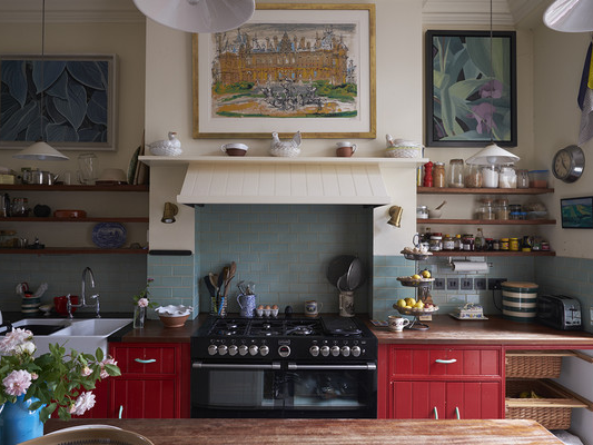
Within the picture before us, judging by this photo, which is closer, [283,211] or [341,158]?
[341,158]

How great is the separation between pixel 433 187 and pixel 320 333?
1624 millimetres

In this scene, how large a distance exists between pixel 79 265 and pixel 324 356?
2.42m

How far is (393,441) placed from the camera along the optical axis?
63.5 inches

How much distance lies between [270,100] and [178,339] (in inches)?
79.6

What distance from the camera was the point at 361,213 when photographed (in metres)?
3.87

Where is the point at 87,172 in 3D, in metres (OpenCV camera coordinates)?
(-1.89, -0.45, 3.72)

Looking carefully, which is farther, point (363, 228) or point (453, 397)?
point (363, 228)

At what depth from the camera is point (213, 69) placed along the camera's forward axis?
3.45m

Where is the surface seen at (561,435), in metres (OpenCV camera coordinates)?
(2.04, 1.64, 3.29)

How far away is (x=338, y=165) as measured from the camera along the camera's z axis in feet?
11.1

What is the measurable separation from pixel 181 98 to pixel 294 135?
99 cm

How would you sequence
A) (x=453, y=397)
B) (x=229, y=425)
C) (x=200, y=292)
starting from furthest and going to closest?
(x=200, y=292) > (x=453, y=397) > (x=229, y=425)

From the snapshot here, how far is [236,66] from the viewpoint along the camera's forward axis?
11.4 ft

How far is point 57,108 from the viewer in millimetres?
3806

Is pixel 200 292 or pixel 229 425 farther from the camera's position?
pixel 200 292

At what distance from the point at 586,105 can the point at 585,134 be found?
0.70ft

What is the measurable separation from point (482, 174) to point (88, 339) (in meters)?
3.48

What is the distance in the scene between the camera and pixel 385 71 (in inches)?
137

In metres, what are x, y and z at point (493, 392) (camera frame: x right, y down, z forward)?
(1.41, 1.22, 3.05)

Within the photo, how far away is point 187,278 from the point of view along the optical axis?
348 centimetres

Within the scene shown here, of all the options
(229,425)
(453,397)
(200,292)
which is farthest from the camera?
(200,292)

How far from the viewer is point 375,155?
350cm
